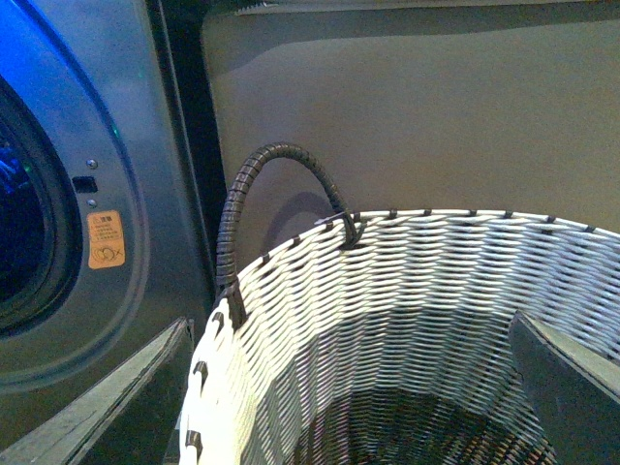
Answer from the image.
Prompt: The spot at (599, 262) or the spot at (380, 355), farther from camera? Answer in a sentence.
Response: The spot at (380, 355), it's more distant.

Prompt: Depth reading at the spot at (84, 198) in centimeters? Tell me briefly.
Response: Around 34.8 centimetres.

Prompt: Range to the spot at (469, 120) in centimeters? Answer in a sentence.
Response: The spot at (469, 120) sits about 33.4 centimetres away.

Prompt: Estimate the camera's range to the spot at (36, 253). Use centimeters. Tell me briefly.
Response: 38.3 centimetres or so.

